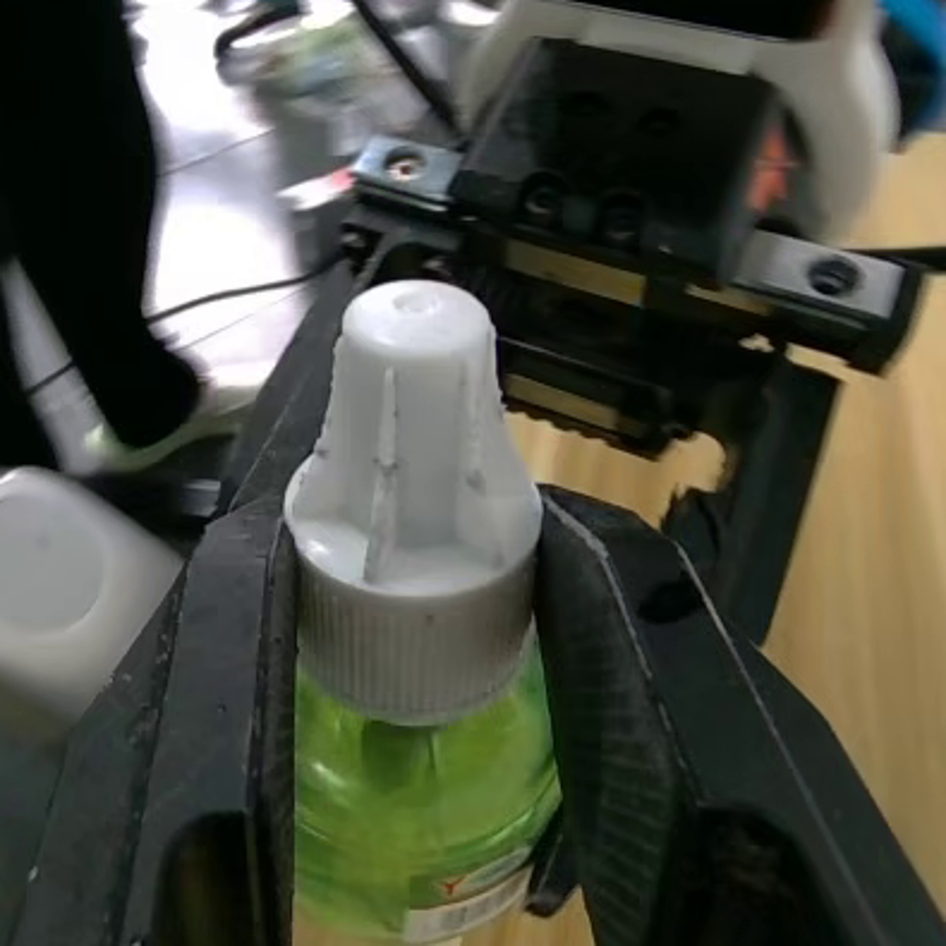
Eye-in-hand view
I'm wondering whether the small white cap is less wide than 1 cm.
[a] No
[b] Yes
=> [a]
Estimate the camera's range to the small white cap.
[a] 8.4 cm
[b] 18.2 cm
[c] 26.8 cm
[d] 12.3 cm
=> [a]
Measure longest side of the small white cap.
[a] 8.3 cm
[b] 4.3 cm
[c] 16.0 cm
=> [b]
